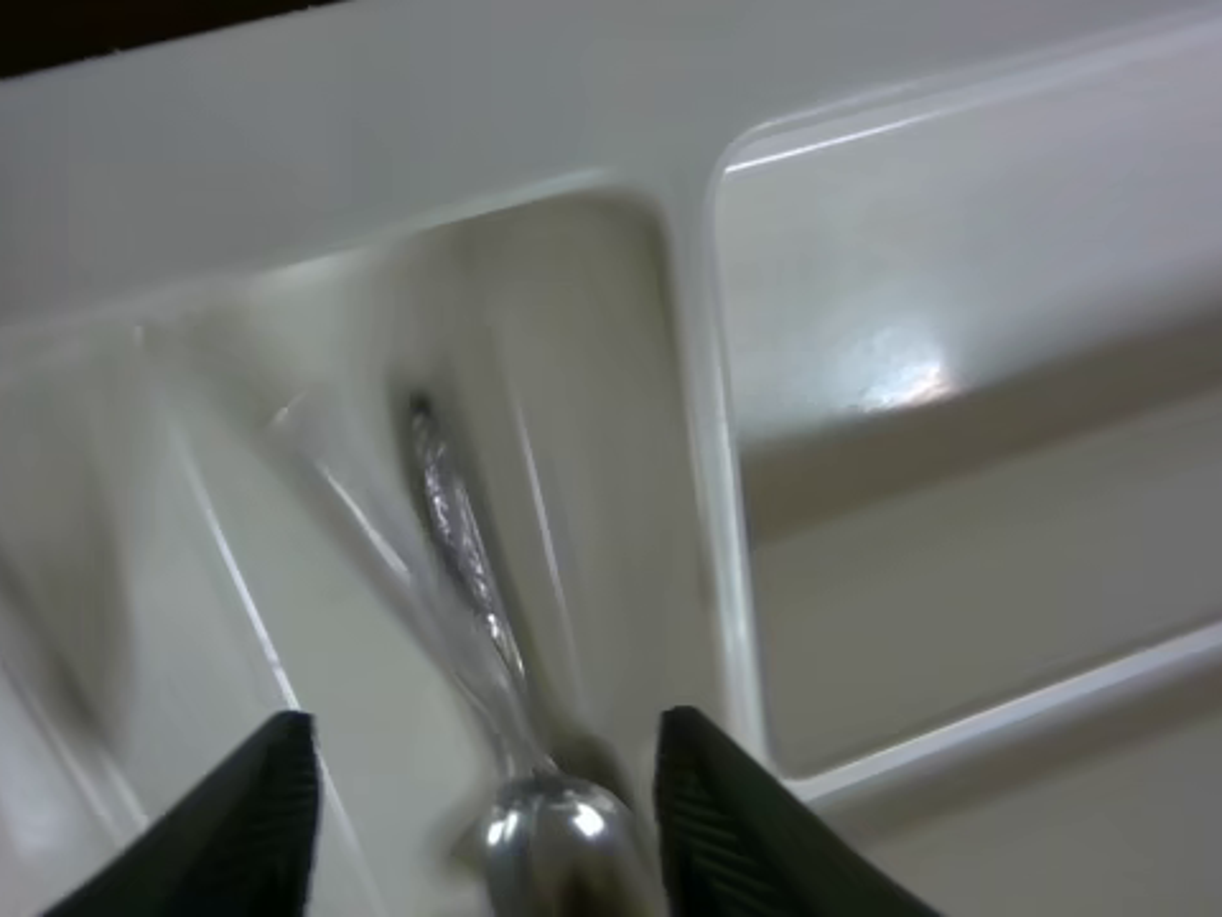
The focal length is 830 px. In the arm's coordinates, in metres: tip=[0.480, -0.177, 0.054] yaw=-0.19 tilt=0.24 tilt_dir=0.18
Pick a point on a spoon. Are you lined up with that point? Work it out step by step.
Spoon: at (451, 551)
Spot straight below the gripper: (416, 527)
Error right in the picture ~ 0.007 m
Error up in the picture ~ -0.006 m
Picture right, in the arm's axes = (cos(yaw), sin(yaw)) = (cos(-0.19), sin(-0.19)) = (0.982, -0.189)
Picture up, in the arm's axes = (-sin(yaw), cos(yaw)) = (0.189, 0.982)
Move = error right * picture right + error up * picture up = 0.007 * (0.982, -0.189) + (-0.006) * (0.189, 0.982) = (0.006, -0.007) m
Target = tip + move = (0.480, -0.177) + (0.006, -0.007) = (0.486, -0.184) m
Distance to move = sqrt(0.006**2 + (-0.007)**2) = 0.009 m
Lined up (within 0.02 m)? 0.009 < 0.02, so yes
